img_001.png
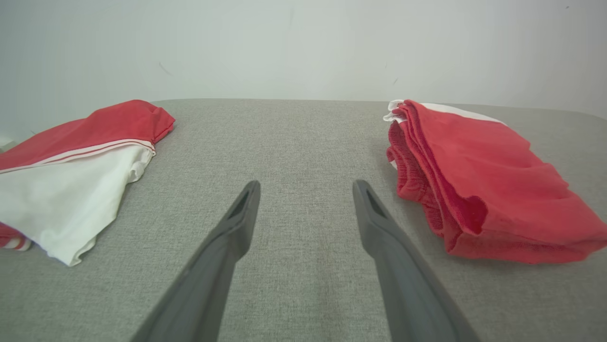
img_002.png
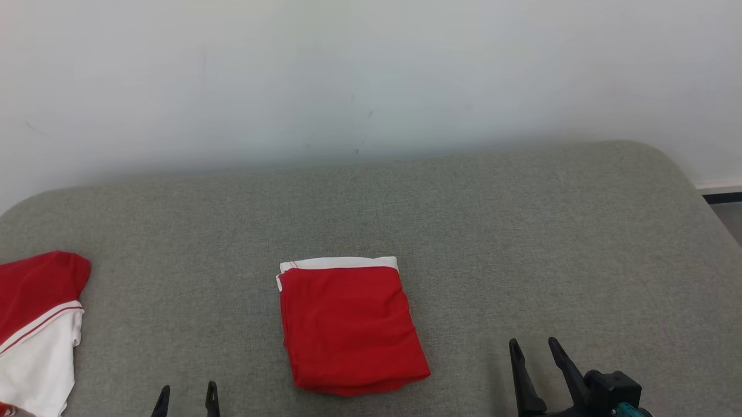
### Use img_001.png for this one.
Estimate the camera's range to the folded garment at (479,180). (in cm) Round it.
Approximately 17cm.

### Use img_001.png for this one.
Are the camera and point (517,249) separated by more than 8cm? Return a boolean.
true

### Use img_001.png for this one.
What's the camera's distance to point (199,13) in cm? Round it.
Depth: 49cm.

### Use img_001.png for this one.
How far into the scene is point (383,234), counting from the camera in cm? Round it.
The depth is 8cm.

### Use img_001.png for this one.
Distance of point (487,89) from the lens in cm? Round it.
Point (487,89) sits about 60cm away.

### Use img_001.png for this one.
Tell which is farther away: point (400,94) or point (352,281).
Point (400,94), it's more distant.

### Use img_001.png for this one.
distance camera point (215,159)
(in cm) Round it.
About 26cm from the camera.

